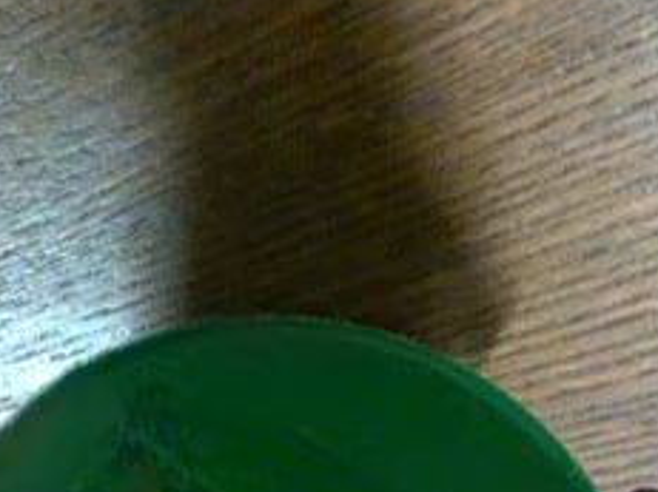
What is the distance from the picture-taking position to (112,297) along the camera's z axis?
116mm

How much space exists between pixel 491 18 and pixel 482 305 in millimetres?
36

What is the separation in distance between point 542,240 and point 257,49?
0.038 metres

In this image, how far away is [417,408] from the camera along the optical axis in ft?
0.279

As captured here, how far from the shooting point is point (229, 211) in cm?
10.6

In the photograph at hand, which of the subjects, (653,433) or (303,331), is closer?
(303,331)

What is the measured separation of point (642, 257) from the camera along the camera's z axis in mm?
104

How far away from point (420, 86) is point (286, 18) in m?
0.015

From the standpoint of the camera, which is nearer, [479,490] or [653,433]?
[479,490]

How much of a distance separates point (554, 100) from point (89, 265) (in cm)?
5.8

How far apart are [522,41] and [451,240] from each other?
0.025 m

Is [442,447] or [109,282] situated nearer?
[442,447]

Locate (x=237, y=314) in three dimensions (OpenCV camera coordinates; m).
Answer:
(-0.012, 0.008, 0.115)

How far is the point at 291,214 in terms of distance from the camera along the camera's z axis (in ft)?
0.345

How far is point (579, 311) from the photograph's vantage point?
11.0 centimetres

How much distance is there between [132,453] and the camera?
0.082 metres

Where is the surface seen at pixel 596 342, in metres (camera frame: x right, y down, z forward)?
(0.031, 0.011, 0.112)

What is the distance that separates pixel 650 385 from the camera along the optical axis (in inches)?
4.55

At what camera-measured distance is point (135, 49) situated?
0.094 m

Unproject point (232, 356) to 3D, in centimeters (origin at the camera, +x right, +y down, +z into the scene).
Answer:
(-0.9, 1.0, 8.8)
